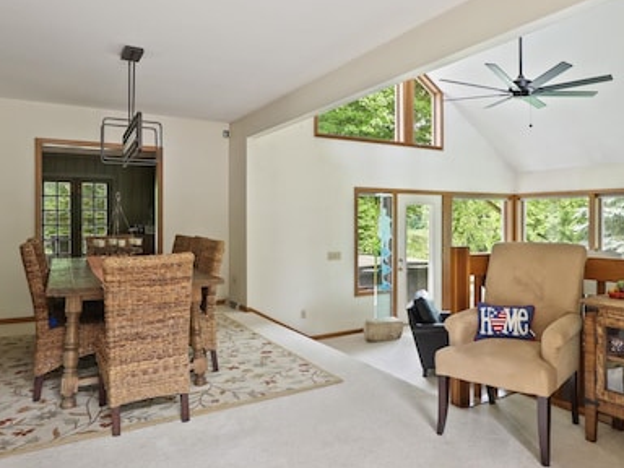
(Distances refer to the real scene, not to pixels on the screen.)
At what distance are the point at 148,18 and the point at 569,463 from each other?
3491mm

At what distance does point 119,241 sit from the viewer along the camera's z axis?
4373mm

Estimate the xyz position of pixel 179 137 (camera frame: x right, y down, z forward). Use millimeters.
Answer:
(-1568, -1180, 6649)

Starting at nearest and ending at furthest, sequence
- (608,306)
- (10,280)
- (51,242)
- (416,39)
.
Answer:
(608,306) → (416,39) → (10,280) → (51,242)

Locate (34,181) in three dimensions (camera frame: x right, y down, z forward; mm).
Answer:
(-2895, -569, 6067)

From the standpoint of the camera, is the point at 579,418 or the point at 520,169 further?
the point at 520,169

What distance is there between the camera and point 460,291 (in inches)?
132

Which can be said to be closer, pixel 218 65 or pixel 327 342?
pixel 218 65

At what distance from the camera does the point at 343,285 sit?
23.9ft

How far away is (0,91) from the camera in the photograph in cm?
564

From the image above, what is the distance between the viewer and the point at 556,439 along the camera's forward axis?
2.58 meters

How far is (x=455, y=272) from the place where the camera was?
3327mm

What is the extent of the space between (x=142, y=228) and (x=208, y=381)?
632cm

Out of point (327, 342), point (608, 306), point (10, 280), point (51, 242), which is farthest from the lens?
point (51, 242)

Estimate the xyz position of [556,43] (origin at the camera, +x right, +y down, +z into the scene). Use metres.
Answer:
(2.62, -2.05, 5.26)

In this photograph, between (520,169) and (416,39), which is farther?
(520,169)

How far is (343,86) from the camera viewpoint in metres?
4.32

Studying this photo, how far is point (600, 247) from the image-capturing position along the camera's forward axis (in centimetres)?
698

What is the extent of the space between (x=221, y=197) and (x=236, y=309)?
1.44 meters

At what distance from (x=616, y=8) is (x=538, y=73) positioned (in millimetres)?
1383

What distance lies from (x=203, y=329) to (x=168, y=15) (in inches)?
83.9

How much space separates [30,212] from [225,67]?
2.99 m

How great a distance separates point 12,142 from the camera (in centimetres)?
599
